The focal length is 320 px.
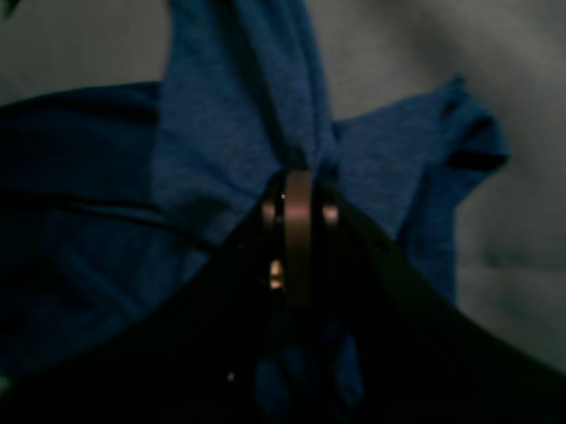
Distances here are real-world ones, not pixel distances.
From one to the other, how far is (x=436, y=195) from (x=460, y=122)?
0.03 metres

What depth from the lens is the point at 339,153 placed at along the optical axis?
0.449ft

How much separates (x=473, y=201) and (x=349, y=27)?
0.10 meters

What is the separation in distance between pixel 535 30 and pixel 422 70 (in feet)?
0.14

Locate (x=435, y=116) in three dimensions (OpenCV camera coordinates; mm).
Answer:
(65, -41, 132)

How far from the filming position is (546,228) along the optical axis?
11.6 centimetres

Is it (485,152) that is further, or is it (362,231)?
(485,152)

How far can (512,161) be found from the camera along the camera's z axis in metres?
0.12

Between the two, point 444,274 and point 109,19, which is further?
point 109,19

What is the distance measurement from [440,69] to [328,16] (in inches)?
2.42

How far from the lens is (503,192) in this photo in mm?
122

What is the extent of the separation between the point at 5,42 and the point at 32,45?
0.04 meters

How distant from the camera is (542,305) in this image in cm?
11.9

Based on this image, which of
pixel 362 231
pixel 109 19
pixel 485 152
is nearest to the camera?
pixel 362 231

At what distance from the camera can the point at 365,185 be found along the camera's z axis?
0.427 ft

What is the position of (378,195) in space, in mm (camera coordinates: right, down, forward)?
(39, -7, 128)

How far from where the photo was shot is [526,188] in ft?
0.39

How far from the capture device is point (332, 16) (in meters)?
0.16

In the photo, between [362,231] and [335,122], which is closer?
[362,231]

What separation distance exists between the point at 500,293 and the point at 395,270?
9.1cm

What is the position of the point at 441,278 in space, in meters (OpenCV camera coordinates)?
(0.069, 0.029, 0.135)

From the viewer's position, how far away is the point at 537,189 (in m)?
0.12

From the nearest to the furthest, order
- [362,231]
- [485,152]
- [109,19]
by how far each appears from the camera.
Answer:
[362,231] < [485,152] < [109,19]
